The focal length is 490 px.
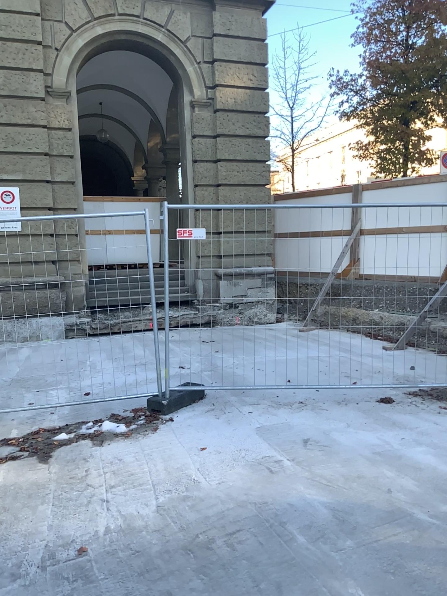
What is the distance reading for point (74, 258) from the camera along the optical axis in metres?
4.72

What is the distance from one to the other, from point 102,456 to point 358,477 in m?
1.92

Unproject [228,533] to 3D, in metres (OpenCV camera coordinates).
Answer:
(0.03, 1.31, 2.67)

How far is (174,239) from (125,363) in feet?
4.36

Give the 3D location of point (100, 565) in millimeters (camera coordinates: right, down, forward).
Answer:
(-611, 1370, 2469)

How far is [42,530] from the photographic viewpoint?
9.36 feet

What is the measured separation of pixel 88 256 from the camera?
4742mm

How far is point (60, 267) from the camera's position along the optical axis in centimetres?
470

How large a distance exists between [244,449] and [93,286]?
211 centimetres

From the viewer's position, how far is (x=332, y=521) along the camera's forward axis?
273cm

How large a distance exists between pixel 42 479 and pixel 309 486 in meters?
1.87

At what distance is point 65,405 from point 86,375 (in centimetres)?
35

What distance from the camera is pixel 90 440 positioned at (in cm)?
418

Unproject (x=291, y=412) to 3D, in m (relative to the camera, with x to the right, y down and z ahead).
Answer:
(0.64, 1.12, 4.60)

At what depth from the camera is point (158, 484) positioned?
130 inches

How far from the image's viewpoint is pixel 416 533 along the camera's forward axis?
2607mm

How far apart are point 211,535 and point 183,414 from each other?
6.75 feet

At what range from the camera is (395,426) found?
4172 mm
